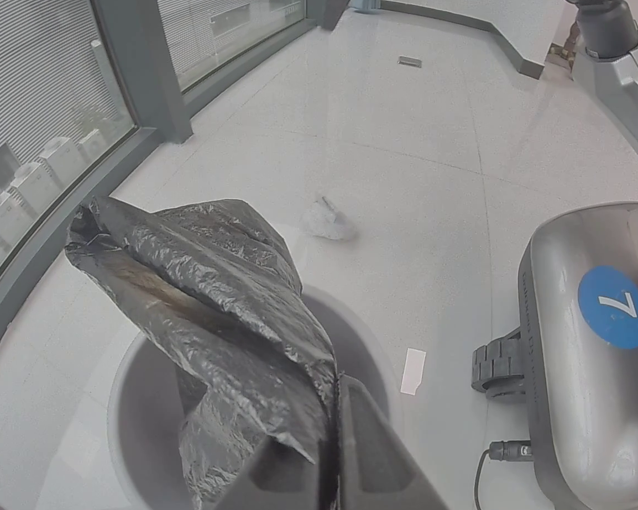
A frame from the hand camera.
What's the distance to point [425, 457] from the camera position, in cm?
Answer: 35.5 cm
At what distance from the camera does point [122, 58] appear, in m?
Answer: 0.563 m
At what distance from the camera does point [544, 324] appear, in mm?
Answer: 250 mm
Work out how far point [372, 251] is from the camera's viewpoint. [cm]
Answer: 55.8 cm
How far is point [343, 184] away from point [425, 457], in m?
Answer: 0.566 m
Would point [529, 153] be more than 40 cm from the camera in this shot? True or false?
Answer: true
